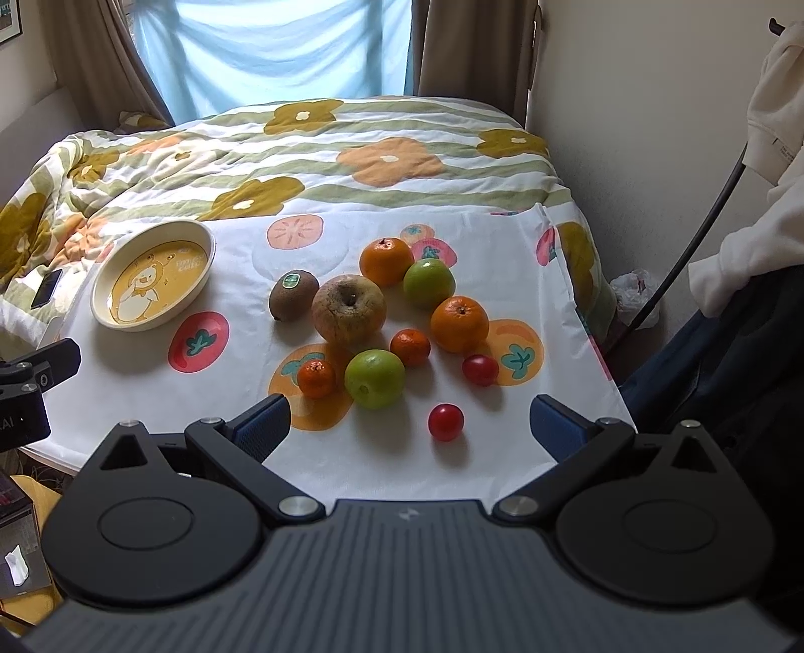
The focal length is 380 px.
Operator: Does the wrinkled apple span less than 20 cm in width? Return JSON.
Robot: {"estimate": true}
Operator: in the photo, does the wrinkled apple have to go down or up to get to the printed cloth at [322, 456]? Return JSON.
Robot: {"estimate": "down"}
